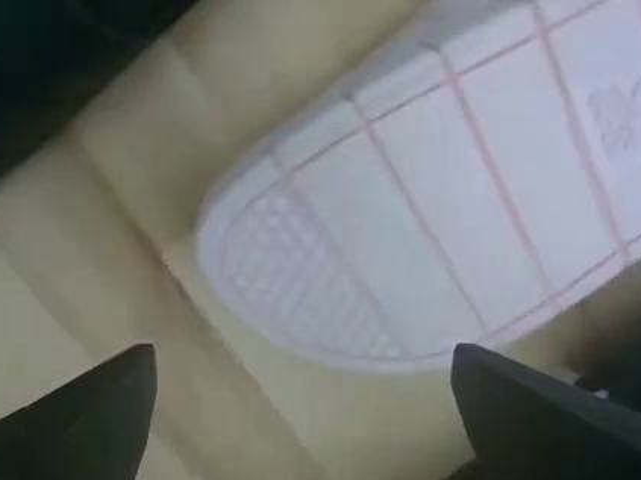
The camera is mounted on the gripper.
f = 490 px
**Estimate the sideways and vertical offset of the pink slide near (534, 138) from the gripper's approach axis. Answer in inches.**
Move the gripper 2.5 in to the right and 1.7 in up.

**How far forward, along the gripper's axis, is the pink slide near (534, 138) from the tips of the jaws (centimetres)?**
Looks like 4.5 cm.

